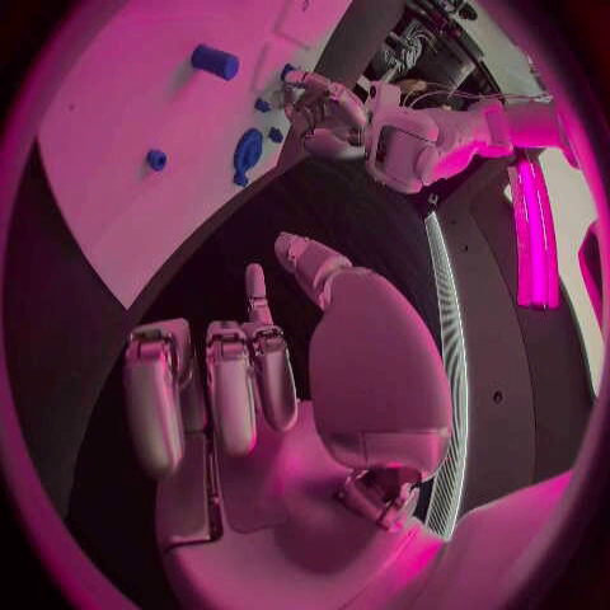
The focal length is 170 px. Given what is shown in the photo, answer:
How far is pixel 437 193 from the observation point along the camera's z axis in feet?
6.252

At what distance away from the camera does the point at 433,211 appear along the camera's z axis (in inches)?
80.83

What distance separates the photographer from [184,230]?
20.0 centimetres

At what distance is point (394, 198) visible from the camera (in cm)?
176.6

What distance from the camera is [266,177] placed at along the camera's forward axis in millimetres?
374

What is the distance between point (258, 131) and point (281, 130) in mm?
100

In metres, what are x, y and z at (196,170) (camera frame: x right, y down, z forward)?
(-0.121, -0.125, 0.153)

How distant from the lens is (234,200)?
308 mm

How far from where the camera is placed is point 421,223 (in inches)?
78.68

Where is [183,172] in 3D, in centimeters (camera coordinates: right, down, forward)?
(-12.4, -11.3, 13.4)

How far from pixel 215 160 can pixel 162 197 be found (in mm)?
84

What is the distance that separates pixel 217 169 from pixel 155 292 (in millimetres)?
176

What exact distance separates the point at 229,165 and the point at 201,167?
2.50 inches

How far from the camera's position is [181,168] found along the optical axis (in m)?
0.127

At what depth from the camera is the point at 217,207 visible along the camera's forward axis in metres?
0.254

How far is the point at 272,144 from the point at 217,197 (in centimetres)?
14.9

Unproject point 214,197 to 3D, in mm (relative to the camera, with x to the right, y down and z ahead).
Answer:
(-134, -134, 225)
